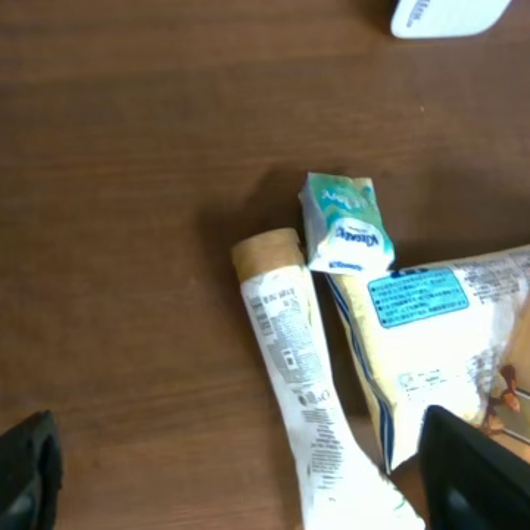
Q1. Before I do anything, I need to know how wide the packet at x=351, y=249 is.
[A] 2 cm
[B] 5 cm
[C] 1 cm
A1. [B] 5 cm

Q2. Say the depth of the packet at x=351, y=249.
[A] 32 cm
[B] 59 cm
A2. [A] 32 cm

